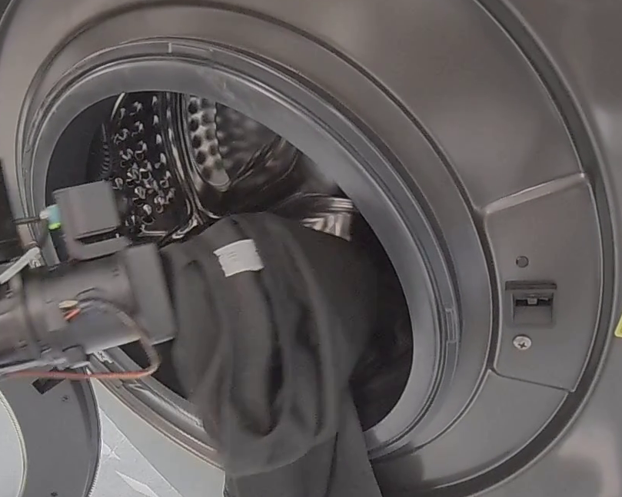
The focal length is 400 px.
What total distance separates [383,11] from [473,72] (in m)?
0.034

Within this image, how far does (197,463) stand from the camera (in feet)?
1.352

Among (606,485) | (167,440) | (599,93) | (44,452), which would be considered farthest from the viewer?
(167,440)

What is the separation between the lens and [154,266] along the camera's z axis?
19.4cm

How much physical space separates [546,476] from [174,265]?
0.249 meters

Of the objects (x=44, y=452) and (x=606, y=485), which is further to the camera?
(x=44, y=452)

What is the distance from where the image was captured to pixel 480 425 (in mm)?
206

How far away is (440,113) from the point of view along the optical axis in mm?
136

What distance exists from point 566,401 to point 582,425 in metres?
0.019

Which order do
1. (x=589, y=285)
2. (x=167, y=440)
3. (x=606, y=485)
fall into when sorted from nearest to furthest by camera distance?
1. (x=589, y=285)
2. (x=606, y=485)
3. (x=167, y=440)

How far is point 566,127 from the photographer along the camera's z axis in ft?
0.385

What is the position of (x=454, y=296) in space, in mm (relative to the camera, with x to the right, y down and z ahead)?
(63, 19, 170)

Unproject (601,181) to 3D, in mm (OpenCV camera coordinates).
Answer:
(96, -25, 119)

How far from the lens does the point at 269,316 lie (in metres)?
0.204

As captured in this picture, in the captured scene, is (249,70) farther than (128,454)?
No

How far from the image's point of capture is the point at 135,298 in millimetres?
188

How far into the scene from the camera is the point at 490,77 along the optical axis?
12.1cm

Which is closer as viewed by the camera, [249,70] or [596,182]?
[596,182]

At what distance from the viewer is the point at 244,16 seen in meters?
0.142

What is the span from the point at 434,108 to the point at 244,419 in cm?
17.2

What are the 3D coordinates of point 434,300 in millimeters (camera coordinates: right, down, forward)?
(56, 22, 175)

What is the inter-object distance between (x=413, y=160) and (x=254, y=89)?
66 mm
